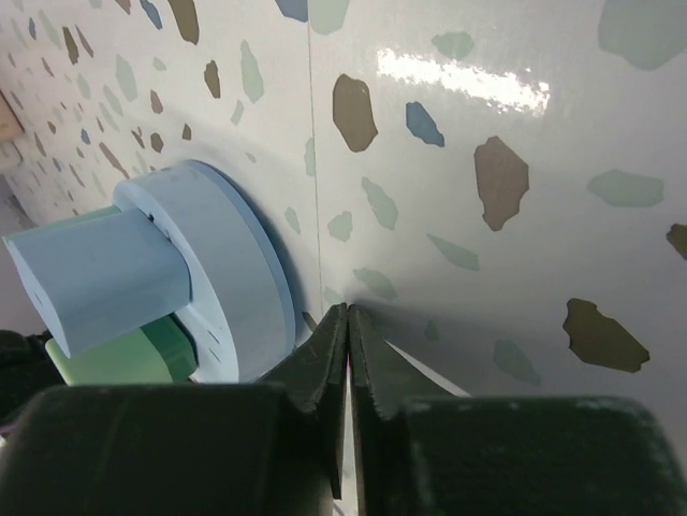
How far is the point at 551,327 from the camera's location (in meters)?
0.098

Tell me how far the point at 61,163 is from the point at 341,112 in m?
0.312

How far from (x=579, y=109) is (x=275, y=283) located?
4.51 inches

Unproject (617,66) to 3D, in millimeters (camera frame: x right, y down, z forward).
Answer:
(42, -31, 65)

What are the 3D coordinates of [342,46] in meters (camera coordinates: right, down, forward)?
(-0.002, -0.050, 0.097)

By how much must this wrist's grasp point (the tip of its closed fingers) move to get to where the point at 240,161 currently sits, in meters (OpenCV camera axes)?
(-0.038, -0.055, 0.002)

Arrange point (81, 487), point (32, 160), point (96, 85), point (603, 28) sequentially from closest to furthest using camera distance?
1. point (81, 487)
2. point (603, 28)
3. point (96, 85)
4. point (32, 160)

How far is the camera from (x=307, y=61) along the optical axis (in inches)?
4.19

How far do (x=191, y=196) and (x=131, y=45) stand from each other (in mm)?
67

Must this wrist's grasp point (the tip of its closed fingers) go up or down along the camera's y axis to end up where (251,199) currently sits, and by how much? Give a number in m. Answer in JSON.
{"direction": "up", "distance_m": 0.042}

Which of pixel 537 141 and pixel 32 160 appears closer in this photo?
pixel 537 141

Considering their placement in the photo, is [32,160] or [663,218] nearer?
[663,218]

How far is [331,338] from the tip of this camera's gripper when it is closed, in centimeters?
4.1

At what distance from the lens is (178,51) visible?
142 millimetres

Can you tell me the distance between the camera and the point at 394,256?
122 mm

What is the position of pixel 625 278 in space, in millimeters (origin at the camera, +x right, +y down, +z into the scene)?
(53, 3, 81)

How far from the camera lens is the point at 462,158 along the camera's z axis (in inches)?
3.60

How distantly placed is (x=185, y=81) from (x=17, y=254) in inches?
3.12

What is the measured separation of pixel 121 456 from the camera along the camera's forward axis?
0.101 feet

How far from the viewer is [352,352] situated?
103 millimetres

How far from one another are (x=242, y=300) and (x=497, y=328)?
0.086m

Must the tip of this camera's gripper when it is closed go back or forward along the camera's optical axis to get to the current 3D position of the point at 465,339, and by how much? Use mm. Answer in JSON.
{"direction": "back", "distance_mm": 30}

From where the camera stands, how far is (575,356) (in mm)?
98

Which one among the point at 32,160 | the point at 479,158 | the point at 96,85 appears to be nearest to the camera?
the point at 479,158

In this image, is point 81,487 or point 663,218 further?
point 663,218

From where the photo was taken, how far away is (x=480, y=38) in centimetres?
7.7

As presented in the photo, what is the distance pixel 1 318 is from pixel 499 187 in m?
0.860
